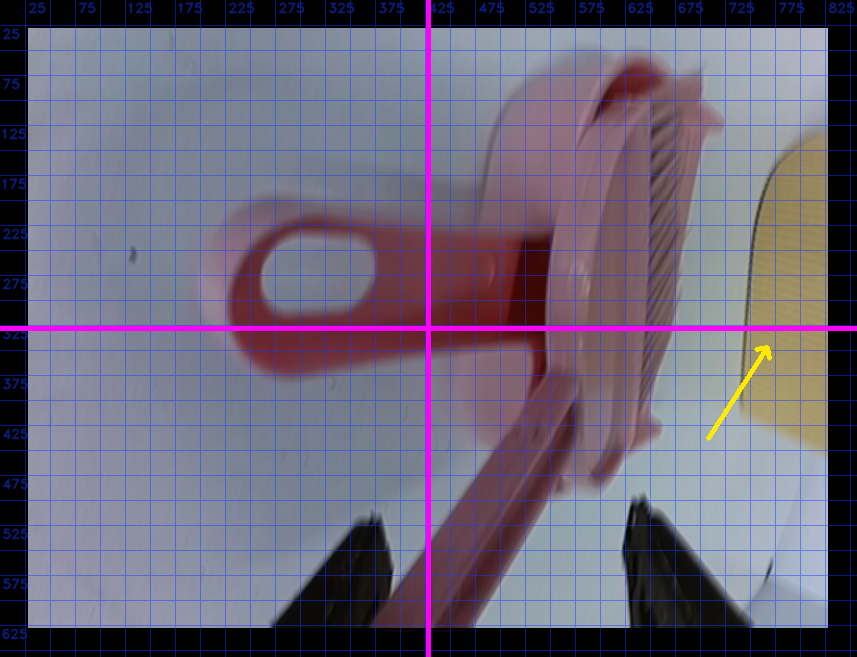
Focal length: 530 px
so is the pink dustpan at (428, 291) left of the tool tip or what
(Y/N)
Y
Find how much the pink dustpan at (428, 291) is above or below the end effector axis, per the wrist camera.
0.038 m up
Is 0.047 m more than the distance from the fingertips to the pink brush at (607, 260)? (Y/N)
N
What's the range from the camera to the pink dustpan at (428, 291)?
0.106 m
